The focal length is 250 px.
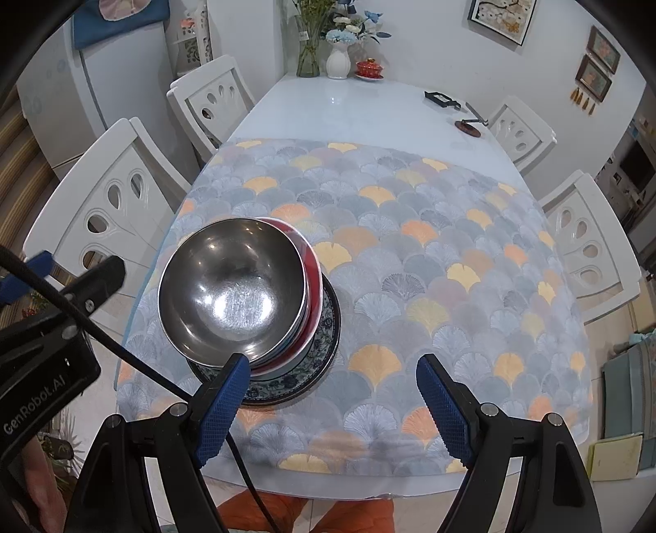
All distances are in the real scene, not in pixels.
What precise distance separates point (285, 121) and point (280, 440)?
2.068 ft

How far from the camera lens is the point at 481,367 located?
0.265 m

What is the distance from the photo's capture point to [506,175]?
48.6cm

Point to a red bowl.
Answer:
[314,279]

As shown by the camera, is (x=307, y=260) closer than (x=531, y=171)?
Yes

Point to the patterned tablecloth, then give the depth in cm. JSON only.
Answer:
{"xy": [410, 246], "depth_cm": 33.8}

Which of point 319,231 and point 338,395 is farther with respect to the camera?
point 319,231

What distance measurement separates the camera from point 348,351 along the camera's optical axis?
269mm

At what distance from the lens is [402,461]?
22.0 centimetres

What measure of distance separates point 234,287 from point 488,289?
1.085ft

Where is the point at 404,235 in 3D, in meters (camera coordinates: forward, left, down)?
(0.347, -0.107, -0.080)

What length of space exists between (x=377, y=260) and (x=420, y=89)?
3.034 ft

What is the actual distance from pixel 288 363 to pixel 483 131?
3.004ft

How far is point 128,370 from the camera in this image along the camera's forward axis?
0.232m

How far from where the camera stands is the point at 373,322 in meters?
0.286

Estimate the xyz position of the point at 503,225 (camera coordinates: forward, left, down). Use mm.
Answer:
(380, -325, -122)

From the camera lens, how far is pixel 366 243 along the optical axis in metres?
0.336

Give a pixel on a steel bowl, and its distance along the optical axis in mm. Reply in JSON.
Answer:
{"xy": [232, 287], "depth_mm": 208}

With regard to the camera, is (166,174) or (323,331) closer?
(323,331)

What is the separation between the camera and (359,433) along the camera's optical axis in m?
0.230
